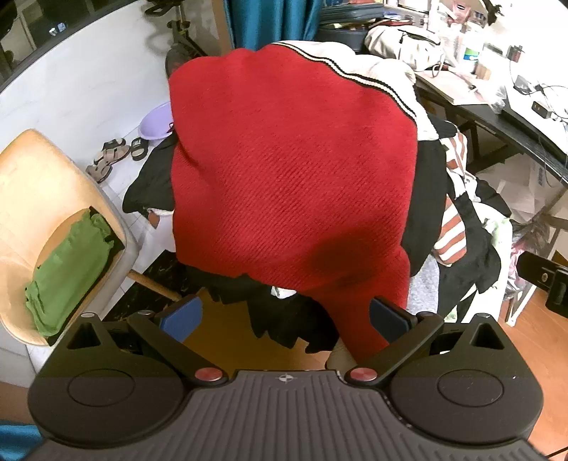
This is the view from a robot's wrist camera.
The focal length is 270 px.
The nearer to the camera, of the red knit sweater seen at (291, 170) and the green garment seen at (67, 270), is the red knit sweater.
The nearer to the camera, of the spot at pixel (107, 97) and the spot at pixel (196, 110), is the spot at pixel (196, 110).
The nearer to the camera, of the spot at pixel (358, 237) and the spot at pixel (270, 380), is the spot at pixel (270, 380).
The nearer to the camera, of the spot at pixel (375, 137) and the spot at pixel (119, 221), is the spot at pixel (375, 137).
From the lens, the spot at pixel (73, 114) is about 1.20 meters away.
